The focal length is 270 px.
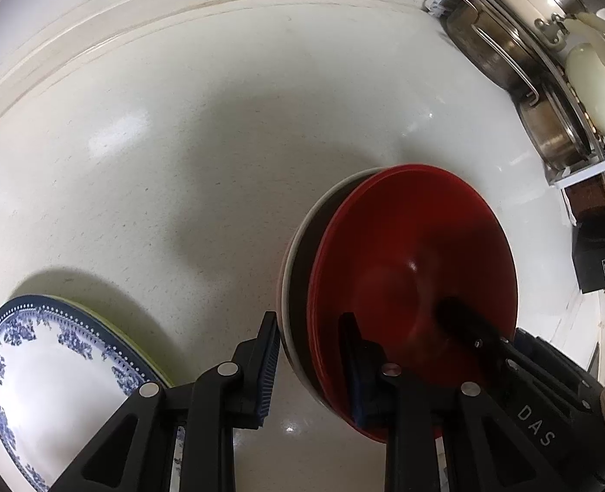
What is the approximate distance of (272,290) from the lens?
0.524ft

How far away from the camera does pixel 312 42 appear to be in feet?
0.689

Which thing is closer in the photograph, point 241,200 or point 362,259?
point 362,259

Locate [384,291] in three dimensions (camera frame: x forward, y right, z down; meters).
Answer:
(0.150, 0.048, 0.027)

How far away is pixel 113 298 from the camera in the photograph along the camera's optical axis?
136 mm

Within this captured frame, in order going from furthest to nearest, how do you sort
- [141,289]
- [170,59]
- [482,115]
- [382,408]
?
1. [482,115]
2. [170,59]
3. [141,289]
4. [382,408]

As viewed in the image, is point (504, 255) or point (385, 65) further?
point (385, 65)

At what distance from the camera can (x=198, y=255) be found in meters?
0.153

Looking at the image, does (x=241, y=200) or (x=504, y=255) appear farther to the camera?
(x=241, y=200)

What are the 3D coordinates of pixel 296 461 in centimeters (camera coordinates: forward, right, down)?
(14.0, -0.5, 14.9)

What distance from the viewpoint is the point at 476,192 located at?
0.381 feet

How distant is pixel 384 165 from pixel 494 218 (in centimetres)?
9.9

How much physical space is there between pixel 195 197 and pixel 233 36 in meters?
0.176

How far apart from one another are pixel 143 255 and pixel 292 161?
0.384 feet

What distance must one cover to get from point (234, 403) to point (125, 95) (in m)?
0.237

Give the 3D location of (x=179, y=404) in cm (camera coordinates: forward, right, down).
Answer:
(6.2, -3.7, 4.7)

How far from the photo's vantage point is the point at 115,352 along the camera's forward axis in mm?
116

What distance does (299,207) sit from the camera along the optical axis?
17.2cm

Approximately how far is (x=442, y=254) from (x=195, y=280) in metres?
0.150

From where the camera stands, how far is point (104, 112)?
0.507ft

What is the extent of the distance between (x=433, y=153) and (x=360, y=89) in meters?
0.088

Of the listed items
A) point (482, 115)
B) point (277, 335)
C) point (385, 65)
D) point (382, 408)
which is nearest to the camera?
point (382, 408)

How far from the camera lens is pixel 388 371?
0.242ft
